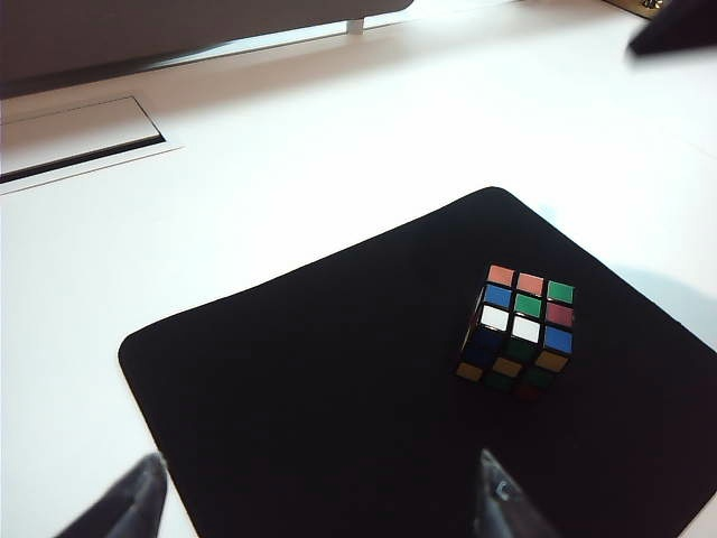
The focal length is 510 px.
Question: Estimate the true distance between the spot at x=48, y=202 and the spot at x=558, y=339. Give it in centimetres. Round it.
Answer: 40 cm.

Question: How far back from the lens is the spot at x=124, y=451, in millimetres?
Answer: 292 mm.

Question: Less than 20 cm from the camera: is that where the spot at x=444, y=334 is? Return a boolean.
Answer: False

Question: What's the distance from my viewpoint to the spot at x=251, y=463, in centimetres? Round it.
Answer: 29 cm.

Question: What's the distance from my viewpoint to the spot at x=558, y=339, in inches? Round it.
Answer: 12 in.

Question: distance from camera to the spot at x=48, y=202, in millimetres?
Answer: 420 mm.

